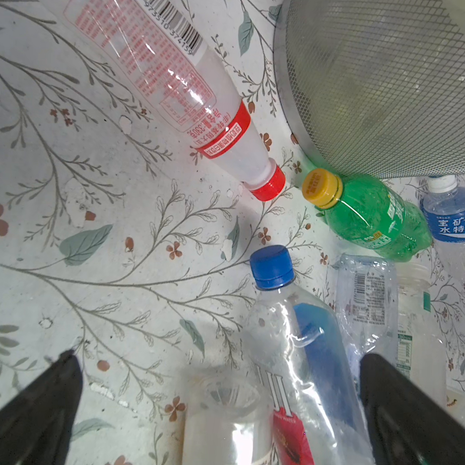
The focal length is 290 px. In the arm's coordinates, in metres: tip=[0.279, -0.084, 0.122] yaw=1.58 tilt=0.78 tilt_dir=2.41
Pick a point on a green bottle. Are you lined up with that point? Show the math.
Green bottle: pixel (370, 216)
Spot straight below the gripper: (129, 298)
Offset right in the image ≈ 0.194 m
Offset up in the image ≈ 0.050 m
Image right, in the arm's axes = (cos(yaw), sin(yaw)) = (cos(1.58), sin(1.58)) = (-0.009, 1.000)
Image up, in the arm's axes = (-sin(yaw), cos(yaw)) = (-1.000, -0.009)
Move = offset right × image right + offset up × image up = 0.194 × (-0.009, 1.000) + 0.050 × (-1.000, -0.009) = (-0.052, 0.194) m
New position = tip + move = (0.279, -0.084) + (-0.052, 0.194) = (0.227, 0.110) m
Length of the move = √((-0.052)² + 0.194²) = 0.201 m
Lined up (within 0.02 m)? 0.201 ≥ 0.02, so no
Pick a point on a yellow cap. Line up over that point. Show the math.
Yellow cap: pixel (323, 183)
Spot straight below the gripper: (129, 298)
Offset right in the image ≈ 0.148 m
Offset up in the image ≈ 0.076 m
Image right, in the arm's axes = (cos(yaw), sin(yaw)) = (cos(1.58), sin(1.58)) = (-0.009, 1.000)
Image up, in the arm's axes = (-sin(yaw), cos(yaw)) = (-1.000, -0.009)
Move = offset right × image right + offset up × image up = 0.148 × (-0.009, 1.000) + 0.076 × (-1.000, -0.009) = (-0.077, 0.147) m
New position = tip + move = (0.279, -0.084) + (-0.077, 0.147) = (0.202, 0.063) m
Length of the move = √((-0.077)² + 0.147²) = 0.166 m
Lined up to begin with (within 0.02 m)? 0.166 ≥ 0.02, so no
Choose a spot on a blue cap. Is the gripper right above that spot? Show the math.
Blue cap: pixel (270, 262)
Spot straight below the gripper: (129, 298)
Offset right in the image ≈ 0.086 m
Offset up in the image ≈ 0.019 m
Image right, in the arm's axes = (cos(yaw), sin(yaw)) = (cos(1.58), sin(1.58)) = (-0.009, 1.000)
Image up, in the arm's axes = (-sin(yaw), cos(yaw)) = (-1.000, -0.009)
Move = offset right × image right + offset up × image up = 0.086 × (-0.009, 1.000) + 0.019 × (-1.000, -0.009) = (-0.020, 0.086) m
New position = tip + move = (0.279, -0.084) + (-0.020, 0.086) = (0.259, 0.002) m
Length of the move = √((-0.020)² + 0.086²) = 0.088 m
Lined up (within 0.02 m)? 0.088 ≥ 0.02, so no
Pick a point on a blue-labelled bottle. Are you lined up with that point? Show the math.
Blue-labelled bottle: pixel (291, 335)
Spot straight below the gripper: (129, 298)
Offset right in the image ≈ 0.093 m
Offset up in the image ≈ -0.026 m
Image right, in the arm's axes = (cos(yaw), sin(yaw)) = (cos(1.58), sin(1.58)) = (-0.009, 1.000)
Image up, in the arm's axes = (-sin(yaw), cos(yaw)) = (-1.000, -0.009)
Move = offset right × image right + offset up × image up = 0.093 × (-0.009, 1.000) + (-0.026) × (-1.000, -0.009) = (0.025, 0.093) m
New position = tip + move = (0.279, -0.084) + (0.025, 0.093) = (0.304, 0.009) m
Length of the move = √(0.025² + 0.093²) = 0.096 m
Lined up (within 0.02 m)? 0.096 ≥ 0.02, so no
